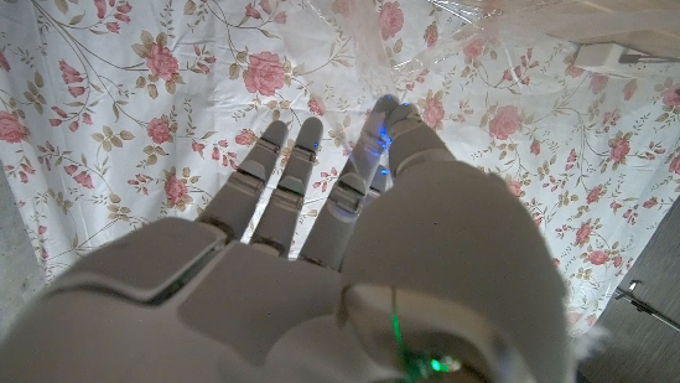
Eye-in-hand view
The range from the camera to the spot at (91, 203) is 60.3 cm.
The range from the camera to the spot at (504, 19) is 60.0 cm.
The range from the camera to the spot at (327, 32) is 56.7 cm.
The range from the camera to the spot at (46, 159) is 55.7 cm.
